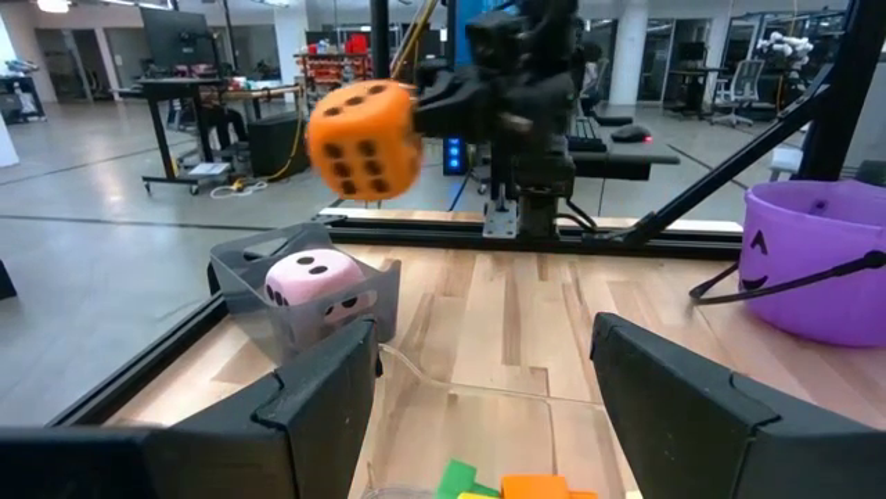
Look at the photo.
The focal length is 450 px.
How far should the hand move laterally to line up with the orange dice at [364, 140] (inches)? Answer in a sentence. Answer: Seen from the wrist camera, the orange dice at [364, 140] is offset from the fingertips by 3.0 inches to the left.
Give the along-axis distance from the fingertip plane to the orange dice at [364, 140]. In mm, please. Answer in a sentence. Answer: Looking down the gripper's axis, the fingertips are behind the orange dice at [364, 140] by 268 millimetres.
